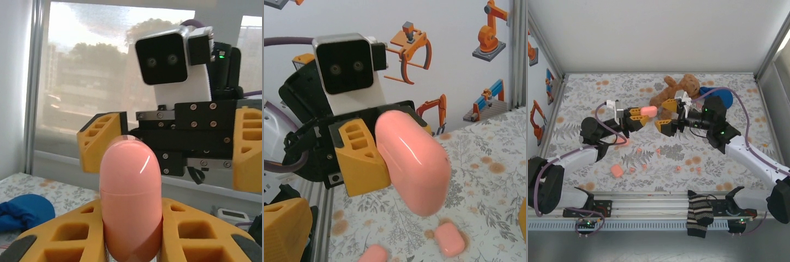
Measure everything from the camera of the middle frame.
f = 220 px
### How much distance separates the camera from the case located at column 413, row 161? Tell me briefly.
About 3.8 in from the camera.

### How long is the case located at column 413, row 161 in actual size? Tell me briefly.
About 2.3 in.

